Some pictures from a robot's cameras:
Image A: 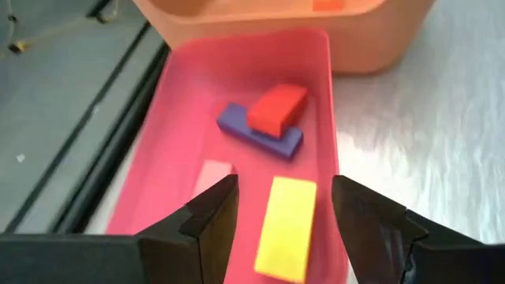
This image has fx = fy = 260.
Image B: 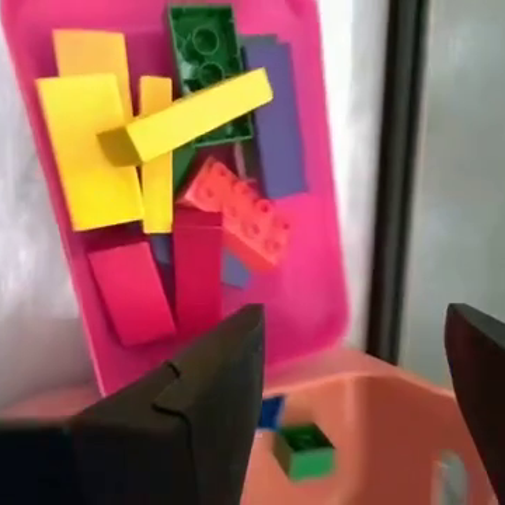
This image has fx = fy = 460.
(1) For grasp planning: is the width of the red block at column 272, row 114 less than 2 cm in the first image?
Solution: no
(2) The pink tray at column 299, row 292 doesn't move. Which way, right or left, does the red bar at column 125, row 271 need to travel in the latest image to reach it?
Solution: right
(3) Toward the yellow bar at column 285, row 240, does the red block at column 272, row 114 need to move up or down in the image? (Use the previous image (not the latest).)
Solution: down
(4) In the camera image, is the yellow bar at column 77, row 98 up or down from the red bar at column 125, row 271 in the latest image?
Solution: up
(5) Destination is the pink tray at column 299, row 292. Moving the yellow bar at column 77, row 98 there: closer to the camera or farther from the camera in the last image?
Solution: farther
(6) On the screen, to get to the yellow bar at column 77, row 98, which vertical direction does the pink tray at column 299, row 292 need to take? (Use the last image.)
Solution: up
